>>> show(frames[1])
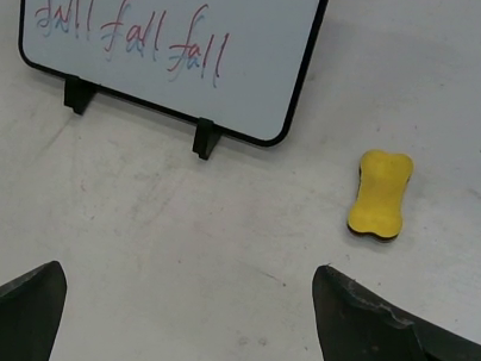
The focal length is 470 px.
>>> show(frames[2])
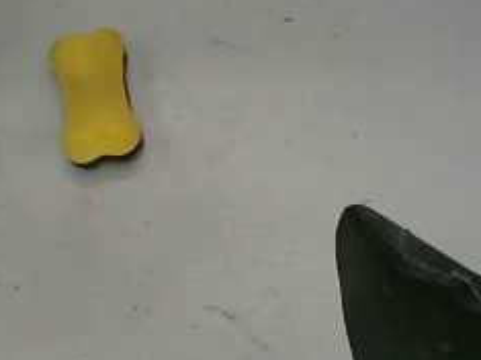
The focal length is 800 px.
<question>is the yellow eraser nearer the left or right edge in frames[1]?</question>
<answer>right</answer>
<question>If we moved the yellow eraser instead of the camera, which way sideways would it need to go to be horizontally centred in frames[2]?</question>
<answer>right</answer>
